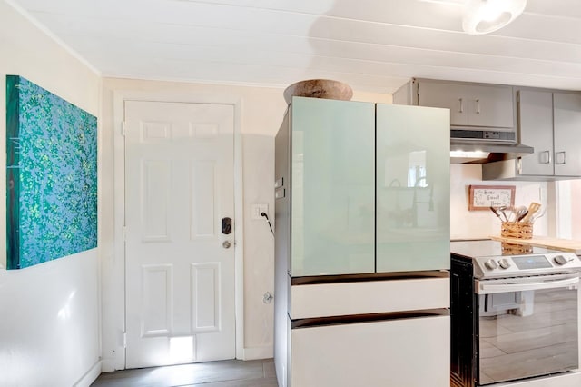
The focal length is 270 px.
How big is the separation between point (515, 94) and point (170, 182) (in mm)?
2795

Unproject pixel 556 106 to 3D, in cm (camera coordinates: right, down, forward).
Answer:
(219, -71, 219)

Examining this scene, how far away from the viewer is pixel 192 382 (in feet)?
5.96

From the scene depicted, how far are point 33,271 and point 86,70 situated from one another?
4.31ft

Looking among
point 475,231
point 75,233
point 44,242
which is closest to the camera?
point 44,242

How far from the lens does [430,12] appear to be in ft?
4.25

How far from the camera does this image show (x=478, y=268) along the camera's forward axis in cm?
162

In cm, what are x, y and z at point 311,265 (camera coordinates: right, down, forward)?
(11, 38, 139)

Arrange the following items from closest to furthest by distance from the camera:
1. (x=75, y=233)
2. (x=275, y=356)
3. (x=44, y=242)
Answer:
(x=44, y=242), (x=75, y=233), (x=275, y=356)

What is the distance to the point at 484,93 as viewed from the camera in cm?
207

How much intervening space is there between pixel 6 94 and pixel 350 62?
6.05ft

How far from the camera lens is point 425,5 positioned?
1.25 meters

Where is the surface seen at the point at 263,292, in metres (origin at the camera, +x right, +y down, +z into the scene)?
(-0.21, 0.79, 2.12)

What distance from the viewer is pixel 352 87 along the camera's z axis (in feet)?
7.25

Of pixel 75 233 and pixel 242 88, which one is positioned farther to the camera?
pixel 242 88

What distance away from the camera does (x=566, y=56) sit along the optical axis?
1.71 m

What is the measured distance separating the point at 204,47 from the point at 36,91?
35.0 inches

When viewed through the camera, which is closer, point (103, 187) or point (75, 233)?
point (75, 233)

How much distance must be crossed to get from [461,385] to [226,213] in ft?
6.45

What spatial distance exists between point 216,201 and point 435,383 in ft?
5.93

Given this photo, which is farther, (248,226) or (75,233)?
(248,226)

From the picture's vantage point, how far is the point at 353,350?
1.40 meters

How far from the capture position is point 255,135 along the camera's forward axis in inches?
84.0
